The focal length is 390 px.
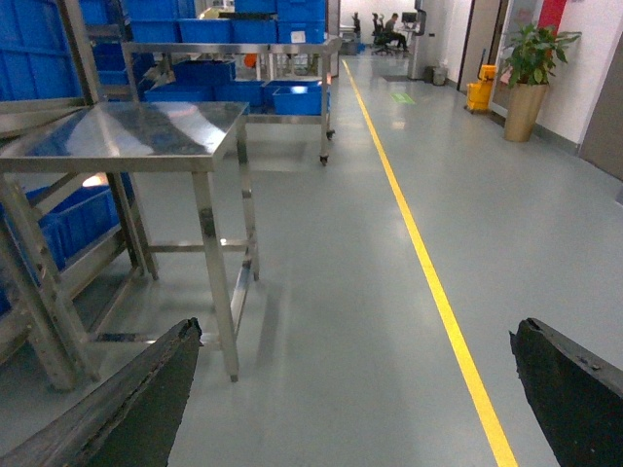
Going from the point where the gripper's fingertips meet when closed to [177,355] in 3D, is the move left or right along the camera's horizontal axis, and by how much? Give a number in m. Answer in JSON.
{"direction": "left", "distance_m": 0.040}

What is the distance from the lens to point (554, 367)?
0.278 ft

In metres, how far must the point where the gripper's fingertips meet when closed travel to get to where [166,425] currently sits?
0.048

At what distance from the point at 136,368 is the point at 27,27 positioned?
1516 mm

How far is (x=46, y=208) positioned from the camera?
104.5 cm

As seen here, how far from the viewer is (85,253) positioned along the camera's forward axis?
149.4 centimetres

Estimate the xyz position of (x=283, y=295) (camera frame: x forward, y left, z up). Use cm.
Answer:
(171.1, 15.4, -23.4)

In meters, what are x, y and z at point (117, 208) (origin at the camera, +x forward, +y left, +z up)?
(1.613, 0.836, 0.137)

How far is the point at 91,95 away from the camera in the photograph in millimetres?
1377

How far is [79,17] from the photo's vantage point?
128.4 centimetres

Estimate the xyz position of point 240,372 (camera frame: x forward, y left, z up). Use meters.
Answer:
(1.341, 0.268, -0.449)

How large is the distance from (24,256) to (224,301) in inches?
21.58

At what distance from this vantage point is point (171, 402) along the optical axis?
85 mm

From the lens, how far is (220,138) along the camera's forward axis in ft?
3.324

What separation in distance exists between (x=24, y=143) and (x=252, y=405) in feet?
3.163

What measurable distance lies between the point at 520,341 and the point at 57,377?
145.9cm

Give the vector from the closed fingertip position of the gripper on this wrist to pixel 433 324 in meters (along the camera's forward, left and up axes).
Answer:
(1.453, -0.447, -0.307)

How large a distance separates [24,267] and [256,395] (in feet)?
2.492

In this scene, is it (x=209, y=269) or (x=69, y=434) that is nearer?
(x=69, y=434)

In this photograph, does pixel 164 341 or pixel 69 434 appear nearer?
pixel 69 434

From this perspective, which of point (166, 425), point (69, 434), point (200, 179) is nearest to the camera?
point (69, 434)

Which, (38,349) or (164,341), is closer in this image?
(164,341)

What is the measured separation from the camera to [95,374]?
1289mm

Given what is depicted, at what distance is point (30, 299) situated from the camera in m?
1.067

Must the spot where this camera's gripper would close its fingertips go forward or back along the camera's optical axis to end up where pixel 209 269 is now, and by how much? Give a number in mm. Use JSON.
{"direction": "forward", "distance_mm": 949}

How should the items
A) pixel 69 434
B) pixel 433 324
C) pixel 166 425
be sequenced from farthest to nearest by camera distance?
pixel 433 324
pixel 166 425
pixel 69 434

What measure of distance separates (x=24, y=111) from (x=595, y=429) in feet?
4.677
